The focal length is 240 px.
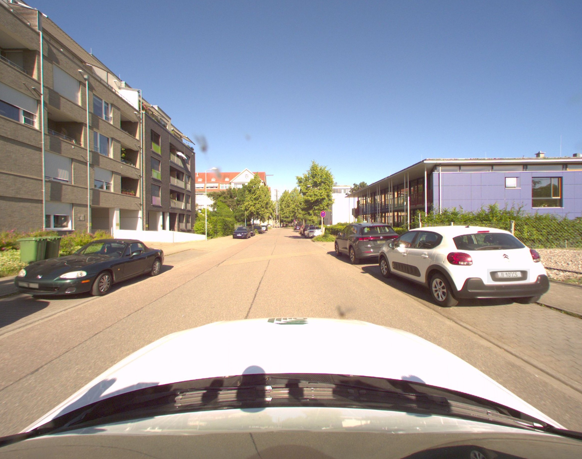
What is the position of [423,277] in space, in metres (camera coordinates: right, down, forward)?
(2.82, 1.02, 5.30)

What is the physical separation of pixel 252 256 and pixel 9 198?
1334 centimetres

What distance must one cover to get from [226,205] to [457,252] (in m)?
51.4

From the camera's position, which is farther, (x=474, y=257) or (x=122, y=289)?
(x=122, y=289)

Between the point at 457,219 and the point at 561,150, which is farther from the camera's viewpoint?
the point at 561,150

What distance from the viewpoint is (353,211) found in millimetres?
48262

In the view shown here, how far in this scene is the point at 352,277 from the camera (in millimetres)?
7299

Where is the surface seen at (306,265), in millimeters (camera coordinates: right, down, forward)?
(604, 1375, 9567)

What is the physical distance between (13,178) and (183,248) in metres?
9.46

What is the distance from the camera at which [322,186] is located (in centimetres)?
2390

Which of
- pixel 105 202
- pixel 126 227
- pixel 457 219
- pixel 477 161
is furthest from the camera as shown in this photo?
pixel 126 227

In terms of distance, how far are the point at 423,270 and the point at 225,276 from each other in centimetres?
538

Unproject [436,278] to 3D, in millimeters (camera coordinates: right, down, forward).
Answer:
(2827, 946, 4846)

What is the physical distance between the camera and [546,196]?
24.1m

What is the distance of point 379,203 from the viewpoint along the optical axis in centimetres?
3347

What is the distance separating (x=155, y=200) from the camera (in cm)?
2657

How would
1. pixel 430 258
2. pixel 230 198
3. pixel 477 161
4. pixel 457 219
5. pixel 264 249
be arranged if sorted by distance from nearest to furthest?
pixel 430 258
pixel 457 219
pixel 264 249
pixel 477 161
pixel 230 198

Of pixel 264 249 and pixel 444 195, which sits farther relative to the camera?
pixel 444 195

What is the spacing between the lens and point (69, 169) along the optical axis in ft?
53.3

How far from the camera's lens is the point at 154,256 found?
7.84 m

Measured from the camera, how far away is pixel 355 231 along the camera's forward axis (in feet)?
32.5

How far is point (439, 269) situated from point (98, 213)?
2936cm

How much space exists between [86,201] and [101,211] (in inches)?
300
